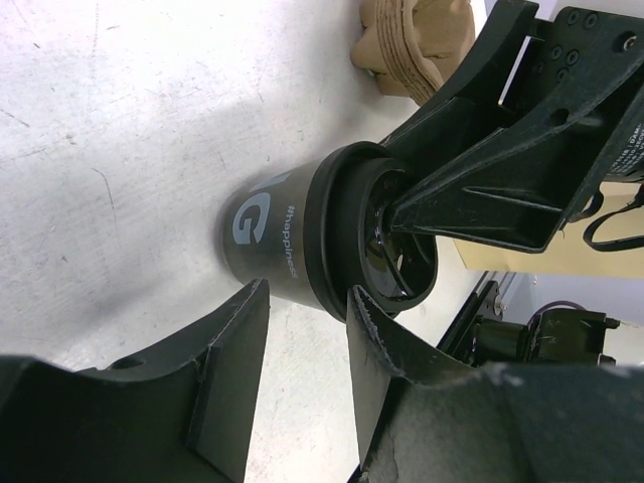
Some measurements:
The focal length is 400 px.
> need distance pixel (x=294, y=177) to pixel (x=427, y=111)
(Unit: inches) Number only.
3.3
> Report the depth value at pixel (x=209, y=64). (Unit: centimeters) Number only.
23.1
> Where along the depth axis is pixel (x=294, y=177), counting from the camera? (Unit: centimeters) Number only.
19.0
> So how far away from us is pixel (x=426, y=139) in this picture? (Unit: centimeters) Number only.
21.7
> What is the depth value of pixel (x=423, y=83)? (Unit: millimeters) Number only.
291
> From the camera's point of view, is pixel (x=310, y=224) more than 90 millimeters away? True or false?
True
